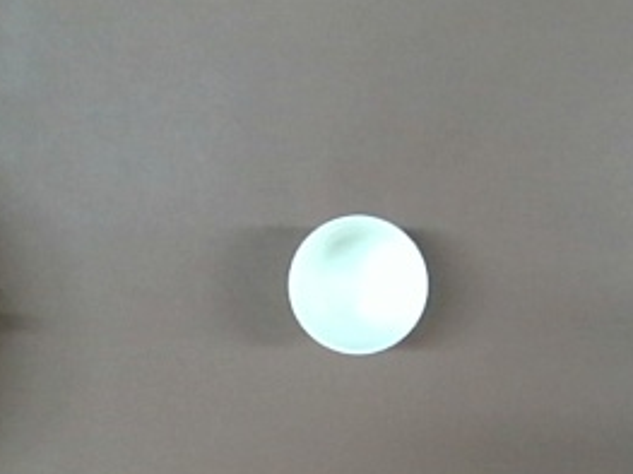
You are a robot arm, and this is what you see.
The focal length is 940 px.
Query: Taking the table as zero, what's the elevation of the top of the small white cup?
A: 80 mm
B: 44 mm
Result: A: 80 mm
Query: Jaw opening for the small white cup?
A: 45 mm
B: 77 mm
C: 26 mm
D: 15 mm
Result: B: 77 mm
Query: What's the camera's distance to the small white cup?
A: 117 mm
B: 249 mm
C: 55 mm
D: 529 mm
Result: D: 529 mm
